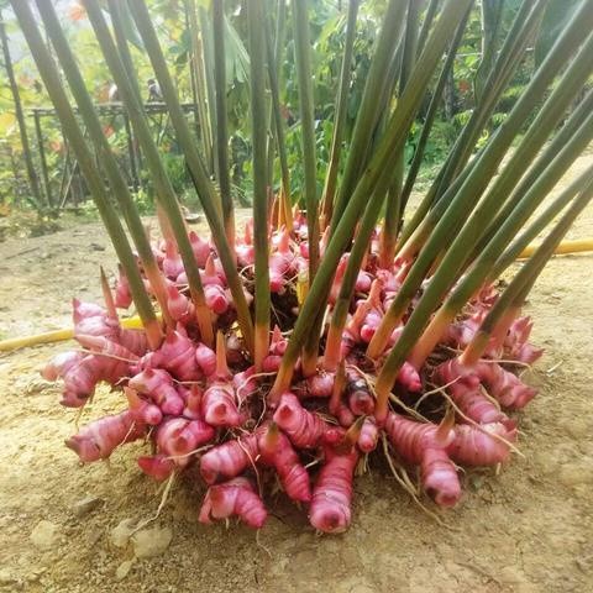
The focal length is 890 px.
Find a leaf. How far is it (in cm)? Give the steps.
Pixel: (235, 56)
Edges: (225, 16), (240, 82)
Span in the image = √((240 - 225)² + (82 - 16)²) = 68 px
True span ≈ 11.8 cm
Depth = focal length · true span / span in the image = 890 · 11.8 / 68 = 154.4 cm
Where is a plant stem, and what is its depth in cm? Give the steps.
Pixel: (278, 116)
Edges: (278, 3), (288, 227)
Span in the image = √((288 - 278)² + (227 - 3)²) = 224 px
True span ≈ 31.2 cm
Depth = focal length · true span / span in the image = 890 · 31.2 / 224 = 124.0 cm
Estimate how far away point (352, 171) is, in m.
1.126
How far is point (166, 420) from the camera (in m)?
1.107
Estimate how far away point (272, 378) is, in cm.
117.0
